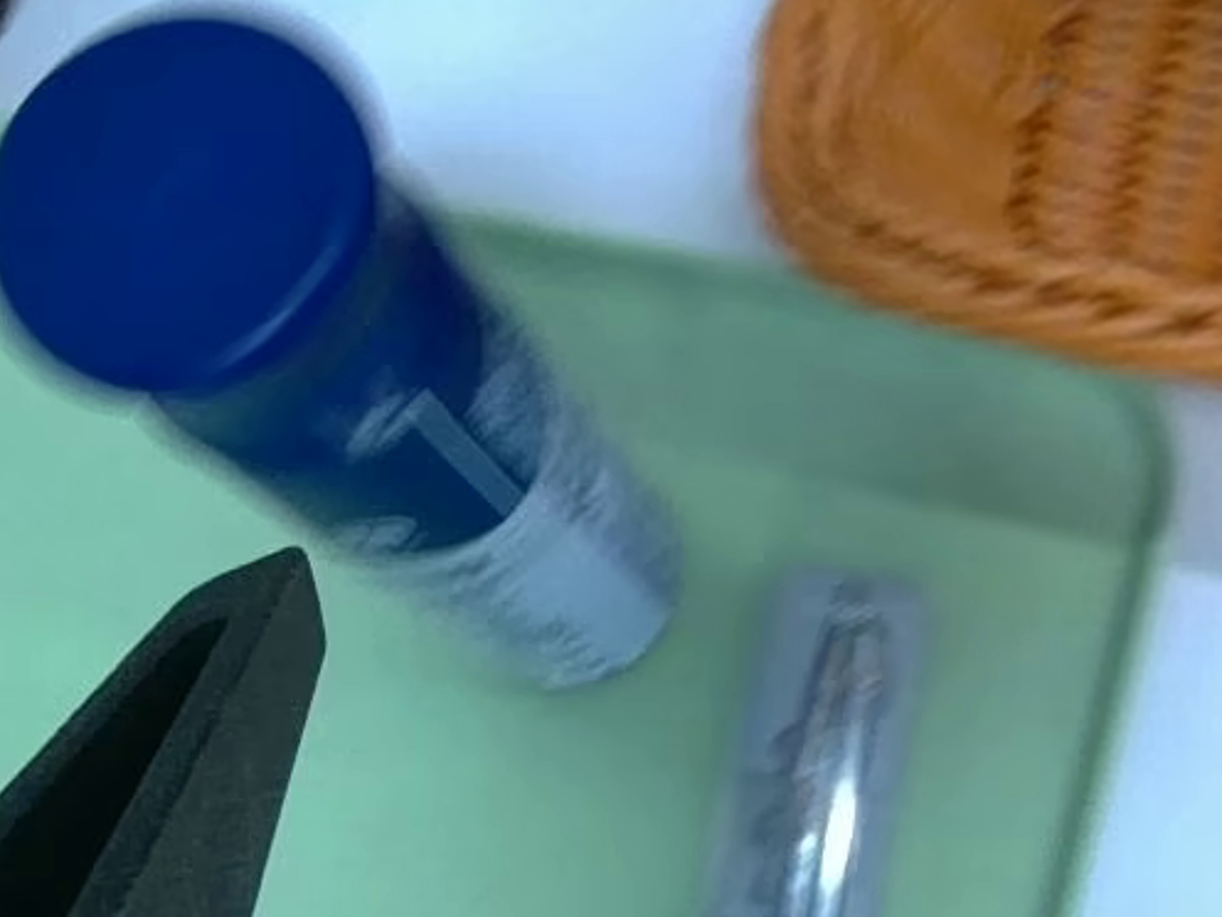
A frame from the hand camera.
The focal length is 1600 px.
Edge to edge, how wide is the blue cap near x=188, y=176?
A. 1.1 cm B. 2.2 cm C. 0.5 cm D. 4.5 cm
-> D
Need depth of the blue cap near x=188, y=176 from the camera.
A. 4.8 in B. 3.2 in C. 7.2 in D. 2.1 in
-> C
